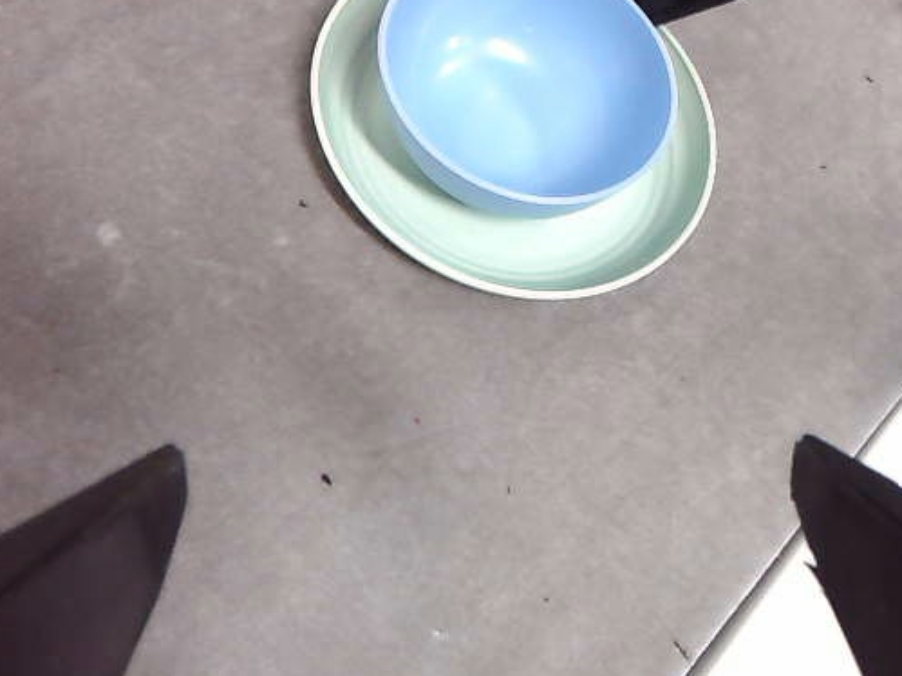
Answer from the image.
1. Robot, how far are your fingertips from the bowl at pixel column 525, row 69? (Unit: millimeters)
323 millimetres
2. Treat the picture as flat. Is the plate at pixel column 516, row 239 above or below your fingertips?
above
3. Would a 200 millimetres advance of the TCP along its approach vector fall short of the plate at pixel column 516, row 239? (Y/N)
Y
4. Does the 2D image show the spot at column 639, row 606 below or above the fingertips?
below
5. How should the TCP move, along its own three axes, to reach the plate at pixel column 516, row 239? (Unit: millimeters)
right 10 millimetres, down 51 millimetres, forward 258 millimetres
